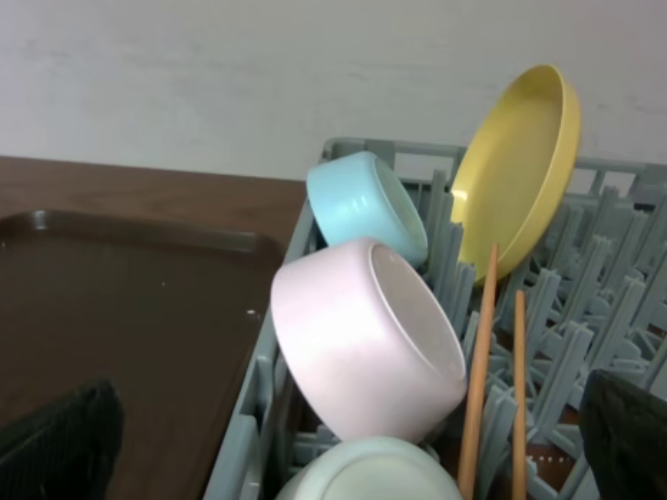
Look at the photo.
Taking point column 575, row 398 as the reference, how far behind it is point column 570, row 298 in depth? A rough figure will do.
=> 3 in
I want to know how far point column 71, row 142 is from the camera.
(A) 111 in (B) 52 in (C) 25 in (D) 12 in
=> (C)
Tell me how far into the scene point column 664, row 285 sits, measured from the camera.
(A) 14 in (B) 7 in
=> (A)
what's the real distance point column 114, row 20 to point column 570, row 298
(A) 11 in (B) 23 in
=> (B)
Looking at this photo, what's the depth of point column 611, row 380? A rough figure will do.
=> 3 in
